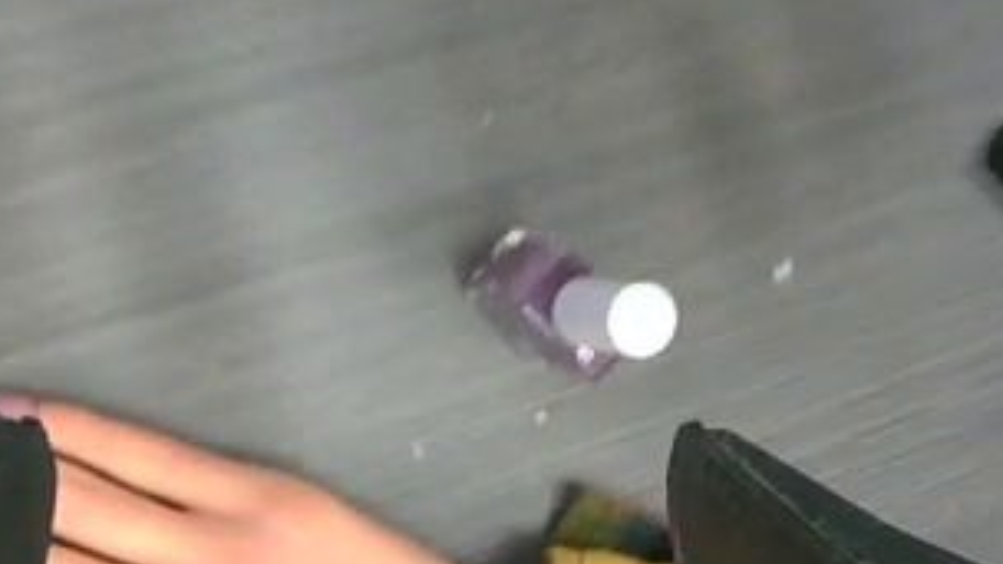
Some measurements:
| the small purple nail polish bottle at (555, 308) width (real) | 0.024 m |
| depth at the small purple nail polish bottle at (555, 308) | 0.295 m |
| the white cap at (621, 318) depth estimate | 0.269 m |
